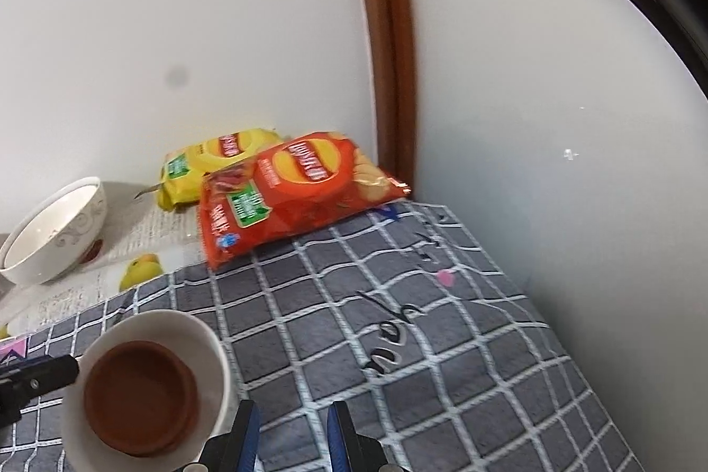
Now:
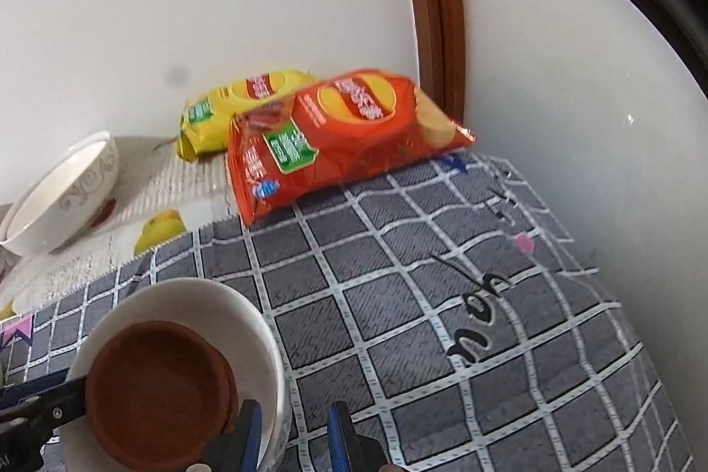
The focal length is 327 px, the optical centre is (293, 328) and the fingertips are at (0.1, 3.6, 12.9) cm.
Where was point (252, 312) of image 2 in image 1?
[213, 338]
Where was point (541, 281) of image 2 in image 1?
[451, 308]
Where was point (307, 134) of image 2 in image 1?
[263, 194]
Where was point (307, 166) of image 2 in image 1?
[262, 222]
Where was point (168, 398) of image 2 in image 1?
[148, 398]
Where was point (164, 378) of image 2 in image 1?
[145, 383]
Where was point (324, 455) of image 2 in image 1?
[266, 447]
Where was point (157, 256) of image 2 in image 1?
[139, 293]
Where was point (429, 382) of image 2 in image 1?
[345, 389]
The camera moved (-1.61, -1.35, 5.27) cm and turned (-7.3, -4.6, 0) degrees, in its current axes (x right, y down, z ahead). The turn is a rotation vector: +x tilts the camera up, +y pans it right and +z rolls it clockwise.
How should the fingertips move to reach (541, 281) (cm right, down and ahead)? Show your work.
Same point in image 1: (451, 308)
Lens distortion: too large to triangulate
Depth ≈ 15.3 cm
Right of the camera ≈ 14.9 cm
Down from the camera ≈ -2.8 cm
From the fingertips = (right, down, depth) - fingertips = (14.9, -2.8, 15.3) - (0.1, 3.6, 12.9) = (14.8, -6.4, 2.4) cm
Between the fingers? no
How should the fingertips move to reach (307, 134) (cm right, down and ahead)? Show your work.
Same point in image 1: (263, 194)
Lens distortion: too large to triangulate
Depth ≈ 21.1 cm
Right of the camera ≈ 1.1 cm
Down from the camera ≈ -14.3 cm
From the fingertips = (right, down, depth) - fingertips = (1.1, -14.3, 21.1) - (0.1, 3.6, 12.9) = (1.0, -17.9, 8.2) cm
Between the fingers? no
